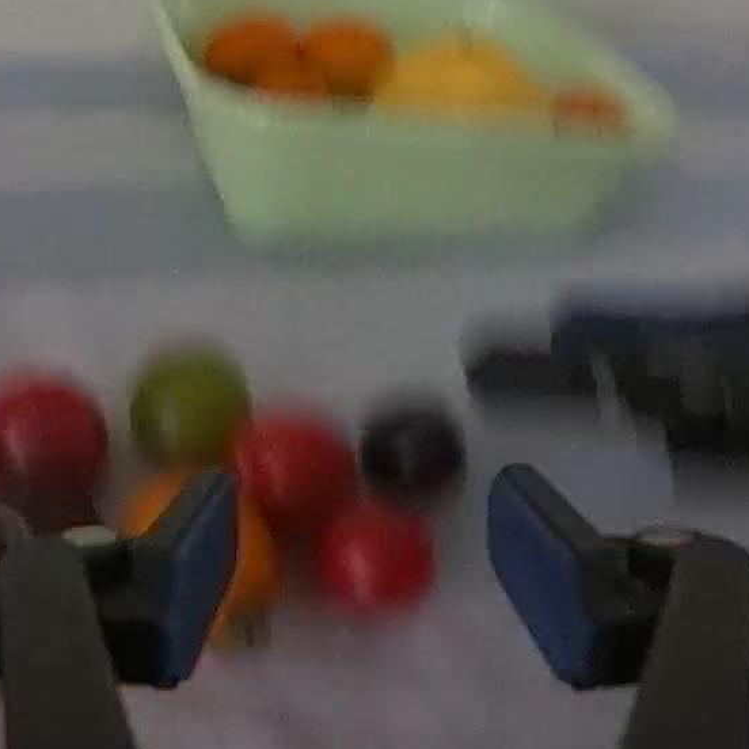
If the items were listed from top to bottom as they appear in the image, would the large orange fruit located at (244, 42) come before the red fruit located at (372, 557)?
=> yes
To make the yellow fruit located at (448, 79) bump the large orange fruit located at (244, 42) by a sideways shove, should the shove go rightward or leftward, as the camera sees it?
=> leftward
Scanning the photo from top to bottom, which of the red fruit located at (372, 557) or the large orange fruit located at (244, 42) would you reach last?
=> the red fruit
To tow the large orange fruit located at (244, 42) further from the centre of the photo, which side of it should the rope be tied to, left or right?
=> left
